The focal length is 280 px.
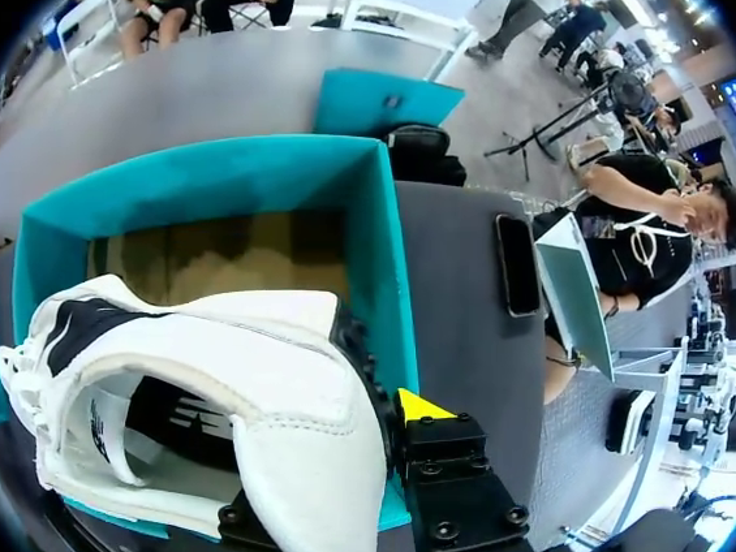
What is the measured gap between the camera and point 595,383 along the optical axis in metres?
1.496

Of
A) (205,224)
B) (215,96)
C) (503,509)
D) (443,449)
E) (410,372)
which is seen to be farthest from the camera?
(215,96)

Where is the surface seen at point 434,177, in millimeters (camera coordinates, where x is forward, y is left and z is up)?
(867, -222, 334)

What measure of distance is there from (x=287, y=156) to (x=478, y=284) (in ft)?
0.950

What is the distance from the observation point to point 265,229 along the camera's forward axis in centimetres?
28.7

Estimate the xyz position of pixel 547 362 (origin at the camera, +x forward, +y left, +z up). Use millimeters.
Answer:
(689, -559, -263)

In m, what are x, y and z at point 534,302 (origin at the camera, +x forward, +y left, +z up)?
(0.374, -0.262, -0.039)

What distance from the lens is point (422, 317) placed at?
0.328 m

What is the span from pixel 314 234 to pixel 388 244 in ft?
0.460

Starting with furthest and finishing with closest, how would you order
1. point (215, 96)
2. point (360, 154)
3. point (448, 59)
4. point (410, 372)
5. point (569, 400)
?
point (569, 400)
point (448, 59)
point (215, 96)
point (360, 154)
point (410, 372)

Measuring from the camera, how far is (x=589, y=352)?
0.546 m

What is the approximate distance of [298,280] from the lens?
28.9 cm

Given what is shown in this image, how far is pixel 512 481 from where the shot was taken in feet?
1.082

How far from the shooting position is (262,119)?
692 mm

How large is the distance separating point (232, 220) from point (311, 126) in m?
0.673

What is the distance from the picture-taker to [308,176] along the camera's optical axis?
0.228 m

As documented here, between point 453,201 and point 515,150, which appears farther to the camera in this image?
point 515,150

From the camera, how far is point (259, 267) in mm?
280

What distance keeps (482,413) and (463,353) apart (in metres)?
0.101

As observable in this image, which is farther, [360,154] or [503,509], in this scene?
[360,154]

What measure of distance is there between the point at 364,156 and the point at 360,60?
0.556 m

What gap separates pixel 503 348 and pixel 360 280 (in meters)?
0.245

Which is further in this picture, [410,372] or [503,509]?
[410,372]
